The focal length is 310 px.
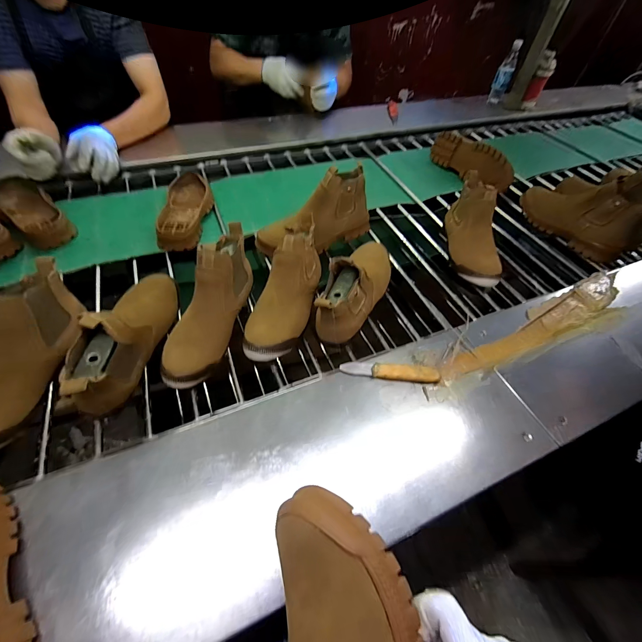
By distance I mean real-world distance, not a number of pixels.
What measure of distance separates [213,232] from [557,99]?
163.2 cm

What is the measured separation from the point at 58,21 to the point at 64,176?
46.3 cm

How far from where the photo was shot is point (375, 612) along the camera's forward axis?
0.871 ft

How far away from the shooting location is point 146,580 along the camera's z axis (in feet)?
1.133

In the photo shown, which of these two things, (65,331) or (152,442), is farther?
(65,331)

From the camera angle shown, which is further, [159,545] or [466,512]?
[466,512]

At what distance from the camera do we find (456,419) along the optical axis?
47.6cm

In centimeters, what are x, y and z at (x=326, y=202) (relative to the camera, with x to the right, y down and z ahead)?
(1.3, -26.5, 70.2)

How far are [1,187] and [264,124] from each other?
0.786 meters

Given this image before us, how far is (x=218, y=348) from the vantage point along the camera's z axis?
52.9 cm

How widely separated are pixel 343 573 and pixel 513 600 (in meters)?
1.014

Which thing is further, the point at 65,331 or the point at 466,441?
the point at 65,331

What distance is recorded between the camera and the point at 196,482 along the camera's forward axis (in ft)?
1.338

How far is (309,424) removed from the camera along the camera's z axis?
0.465m

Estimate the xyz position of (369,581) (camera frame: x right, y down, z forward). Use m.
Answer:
(0.043, 0.230, 0.276)

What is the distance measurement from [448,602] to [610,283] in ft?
2.355

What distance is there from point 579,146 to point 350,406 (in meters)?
1.556

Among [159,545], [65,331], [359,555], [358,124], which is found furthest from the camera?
[358,124]

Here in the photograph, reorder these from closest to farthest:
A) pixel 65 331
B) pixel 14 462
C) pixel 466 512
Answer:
1. pixel 65 331
2. pixel 14 462
3. pixel 466 512

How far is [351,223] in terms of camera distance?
75.0 centimetres

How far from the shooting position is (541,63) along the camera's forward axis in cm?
119.9

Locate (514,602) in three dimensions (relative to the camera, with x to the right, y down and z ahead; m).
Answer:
(0.557, 0.809, 0.901)

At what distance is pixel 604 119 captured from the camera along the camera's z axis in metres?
1.457
